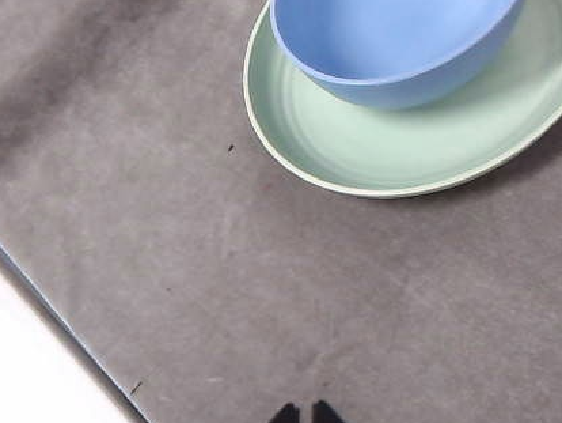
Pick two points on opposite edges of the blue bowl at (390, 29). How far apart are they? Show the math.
Physical size ≈ 12.0 cm
Edges: (274, 29), (511, 29)
Size in the image = 511 − 274 = 237 px
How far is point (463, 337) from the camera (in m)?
0.294
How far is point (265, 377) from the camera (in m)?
0.325
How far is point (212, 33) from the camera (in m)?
0.432
